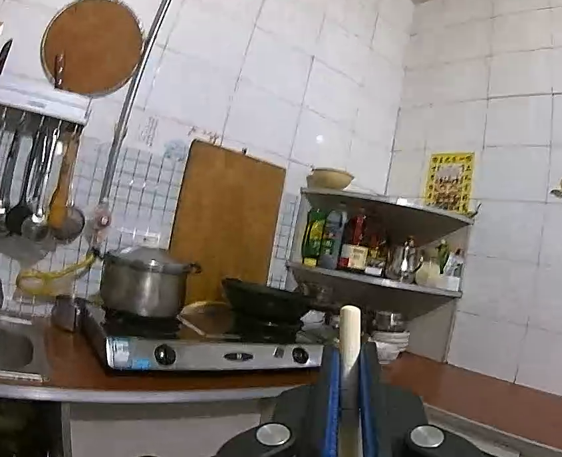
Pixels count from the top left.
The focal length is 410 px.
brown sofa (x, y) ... Brown sofa not found.
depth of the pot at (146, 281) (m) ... 1.00
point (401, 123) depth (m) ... 2.09
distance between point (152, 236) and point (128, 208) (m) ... 0.13
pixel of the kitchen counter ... (535, 404)
